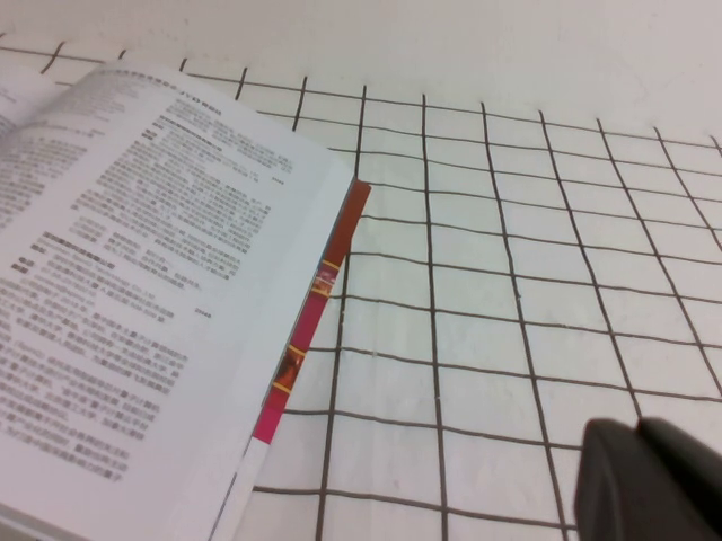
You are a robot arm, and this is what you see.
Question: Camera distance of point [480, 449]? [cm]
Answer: 29.9 cm

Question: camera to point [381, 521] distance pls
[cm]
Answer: 26.6 cm

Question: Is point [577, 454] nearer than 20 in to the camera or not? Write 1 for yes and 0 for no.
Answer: 1

